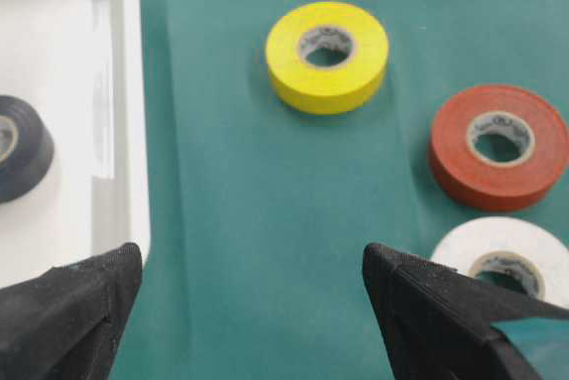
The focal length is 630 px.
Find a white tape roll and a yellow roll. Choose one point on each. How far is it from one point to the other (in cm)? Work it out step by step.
White tape roll: at (512, 247), depth ~ 31.9 cm
Yellow roll: at (332, 25), depth ~ 39.6 cm
Gap across the image ~ 16.0 cm
Depth gap = 39.6 - 31.9 = 7.7 cm
Total distance = sqrt(gap across the image**2 + depth gap**2) = sqrt(16.0**2 + 7.7**2) = 17.8 cm
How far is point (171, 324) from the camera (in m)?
0.337
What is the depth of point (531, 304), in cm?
11.2
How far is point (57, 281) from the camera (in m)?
0.126
